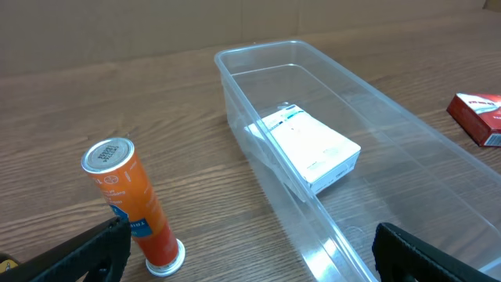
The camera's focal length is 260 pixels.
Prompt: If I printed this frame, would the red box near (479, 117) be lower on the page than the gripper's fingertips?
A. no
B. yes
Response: A

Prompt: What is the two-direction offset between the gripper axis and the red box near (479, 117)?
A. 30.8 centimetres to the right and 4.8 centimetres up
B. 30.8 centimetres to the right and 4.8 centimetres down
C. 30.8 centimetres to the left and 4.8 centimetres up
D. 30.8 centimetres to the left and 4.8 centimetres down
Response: B

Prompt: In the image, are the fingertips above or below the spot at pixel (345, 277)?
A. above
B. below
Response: A

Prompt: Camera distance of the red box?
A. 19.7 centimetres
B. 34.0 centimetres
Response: B

